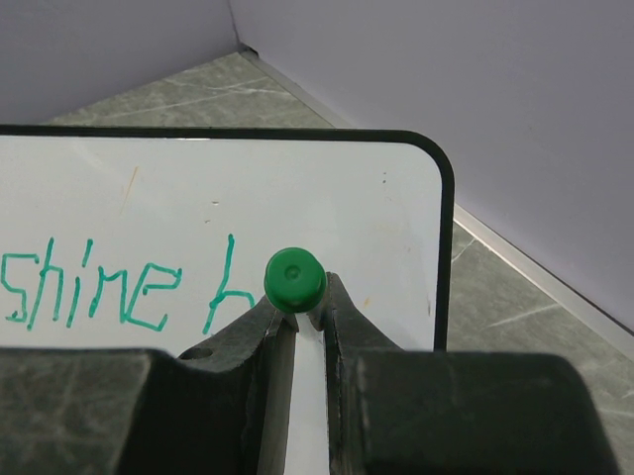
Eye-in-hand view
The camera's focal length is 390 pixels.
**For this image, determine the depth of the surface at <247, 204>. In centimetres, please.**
~19.3 centimetres

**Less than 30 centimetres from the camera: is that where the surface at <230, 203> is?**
yep

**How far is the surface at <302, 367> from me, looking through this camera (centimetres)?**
~18.6 centimetres

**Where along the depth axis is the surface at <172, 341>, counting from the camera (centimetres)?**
~19.7 centimetres

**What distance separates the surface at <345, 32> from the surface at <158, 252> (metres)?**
~0.374 metres

